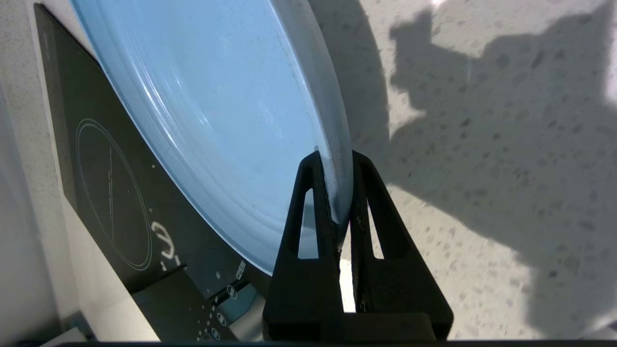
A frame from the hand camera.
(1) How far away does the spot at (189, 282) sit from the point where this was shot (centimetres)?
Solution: I'd say 31.3 cm.
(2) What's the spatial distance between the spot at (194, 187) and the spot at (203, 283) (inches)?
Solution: About 4.5 in apart.
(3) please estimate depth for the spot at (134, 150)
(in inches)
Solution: 12.5 in or so.
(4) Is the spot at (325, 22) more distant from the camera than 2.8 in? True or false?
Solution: true
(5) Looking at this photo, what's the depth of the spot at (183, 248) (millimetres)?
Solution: 303 mm, roughly.
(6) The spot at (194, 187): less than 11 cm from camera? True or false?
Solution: false
